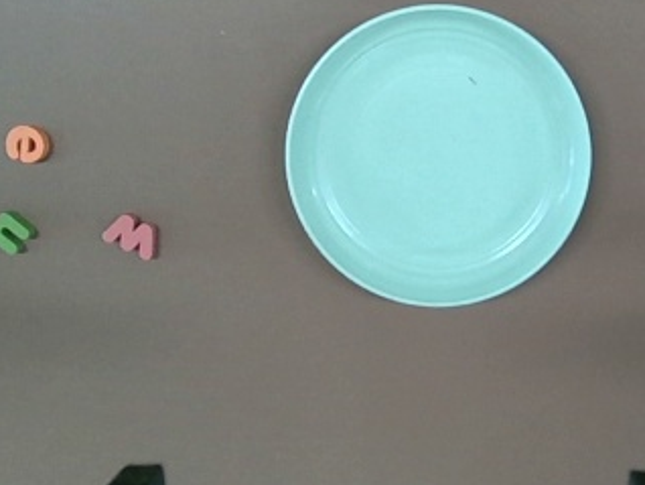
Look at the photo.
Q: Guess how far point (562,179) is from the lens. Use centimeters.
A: 50.2 cm
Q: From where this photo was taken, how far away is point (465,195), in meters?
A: 0.525 m
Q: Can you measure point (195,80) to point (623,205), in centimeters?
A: 30.2 cm
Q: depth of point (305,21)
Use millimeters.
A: 519 mm
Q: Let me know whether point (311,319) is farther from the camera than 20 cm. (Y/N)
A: Y
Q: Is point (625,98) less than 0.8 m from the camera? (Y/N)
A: Y
